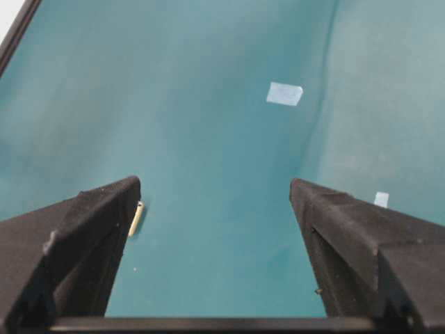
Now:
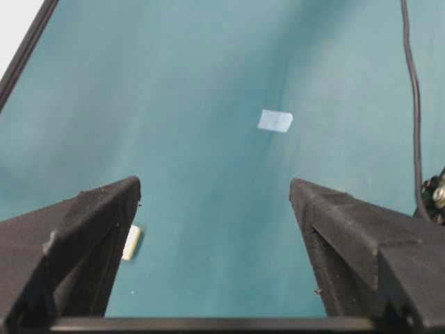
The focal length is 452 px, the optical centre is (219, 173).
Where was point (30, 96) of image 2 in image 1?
[28, 65]
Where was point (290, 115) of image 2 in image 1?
[300, 88]
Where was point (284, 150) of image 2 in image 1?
[294, 125]
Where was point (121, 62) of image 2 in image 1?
[124, 30]
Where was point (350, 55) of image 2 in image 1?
[365, 25]
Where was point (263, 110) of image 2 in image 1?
[272, 83]
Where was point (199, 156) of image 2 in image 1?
[204, 130]
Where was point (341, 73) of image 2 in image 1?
[356, 44]
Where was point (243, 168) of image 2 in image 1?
[251, 143]
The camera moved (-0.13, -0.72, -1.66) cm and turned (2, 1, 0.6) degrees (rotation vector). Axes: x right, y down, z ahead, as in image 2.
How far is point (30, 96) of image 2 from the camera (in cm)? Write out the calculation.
Same point in image 1: (28, 65)
Lens distortion: small
With the camera's turn undone = (28, 65) rotated by (-2, -1, -0.6) degrees = (19, 83)
Disparity in y = 83 - 96 = -13 px
Pixels from centre = 83 - 173 = -90 px
Depth = (focal length × move down - pixels from centre × move ahead) / disparity = (452 × (-0.72) - (-90) × (-1.66)) / (-13) = (-325.44 - 149.4) / (-13) = -474.84 / (-13) = 36.5 cm
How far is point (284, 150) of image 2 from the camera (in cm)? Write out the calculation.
Same point in image 1: (294, 125)
Lens distortion: small
With the camera's turn undone = (294, 125) rotated by (-2, -1, -0.6) degrees = (285, 140)
Disparity in y = 140 - 150 = -10 px
Pixels from centre = 140 - 173 = -33 px
Depth = (focal length × move down - pixels from centre × move ahead) / disparity = (452 × (-0.72) - (-33) × (-1.66)) / (-10) = (-325.44 - 54.78) / (-10) = -380.22 / (-10) = 38.0 cm
